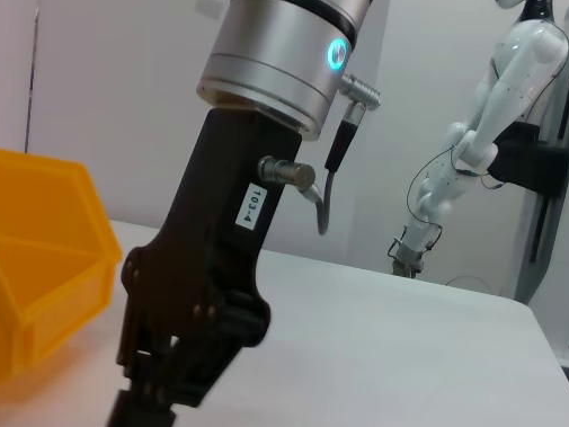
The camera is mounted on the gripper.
From where the picture was taken, the surface at (132,97) is about 81.4cm away.
Of the surface at (499,144) and the surface at (465,401), the one nearer the lens is the surface at (465,401).
The depth of the surface at (425,353) is 56.3cm.
The surface at (286,405) sits 44.6cm from the camera.
The z-distance from the camera to the surface at (412,216) is 196.8cm.
Measured point to point, the surface at (465,401) and the surface at (499,144) are 155.1cm apart.
The distance between the camera and the surface at (560,170) comes out to 189.5cm.
